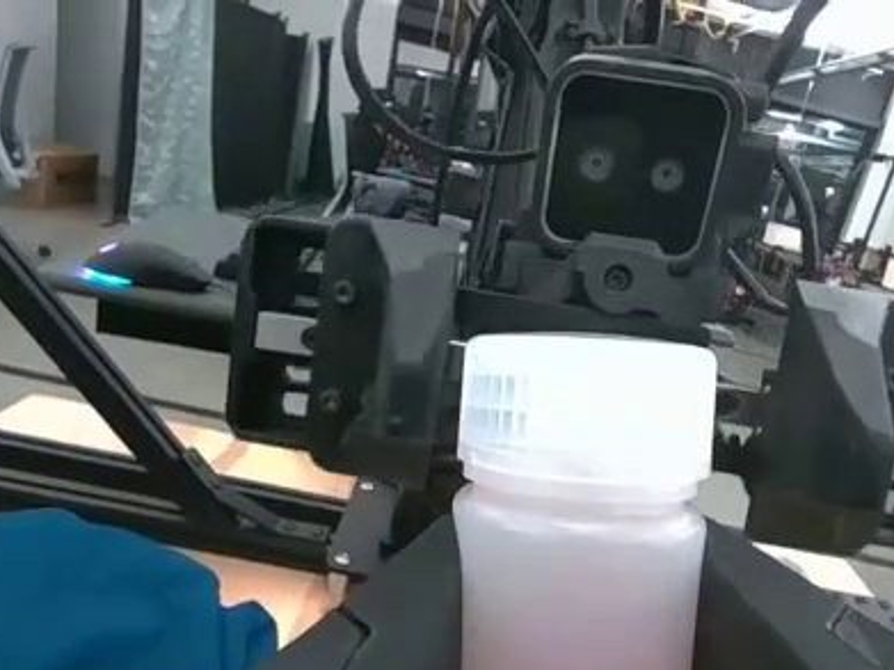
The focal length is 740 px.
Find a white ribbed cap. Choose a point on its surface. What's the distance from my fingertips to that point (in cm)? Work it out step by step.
Where the fingertips would meet: at (579, 541), depth: about 10.9 cm
White ribbed cap: at (588, 410), depth: about 8.4 cm
Ahead = object depth - fingertip depth = 8.4 - 10.9 = -2.5 cm
Right of the fingertips: about -0.1 cm
Down from the fingertips: about -1.9 cm
Distance = sqrt(ahead^2 + right^2 + down^2) = sqrt((-2.5)^2 + (-0.1)^2 + (-1.9)^2) = 3.1 cm
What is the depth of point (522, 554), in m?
0.09
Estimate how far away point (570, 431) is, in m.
0.08
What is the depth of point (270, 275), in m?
0.19
